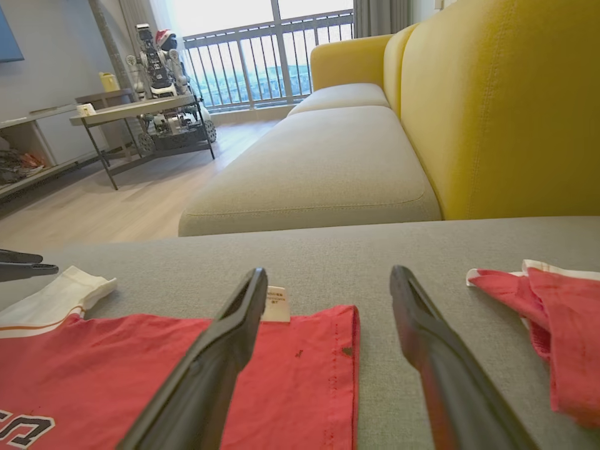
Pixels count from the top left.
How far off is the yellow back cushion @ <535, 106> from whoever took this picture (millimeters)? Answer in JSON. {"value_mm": 414}
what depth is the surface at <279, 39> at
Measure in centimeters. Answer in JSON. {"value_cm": 353.4}
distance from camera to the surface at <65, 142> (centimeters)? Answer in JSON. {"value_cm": 236.4}
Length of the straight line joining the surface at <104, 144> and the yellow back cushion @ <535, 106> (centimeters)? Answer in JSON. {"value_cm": 302.2}
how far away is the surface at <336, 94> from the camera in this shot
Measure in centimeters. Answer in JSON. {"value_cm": 183.8}
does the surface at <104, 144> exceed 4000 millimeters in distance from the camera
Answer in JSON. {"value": false}
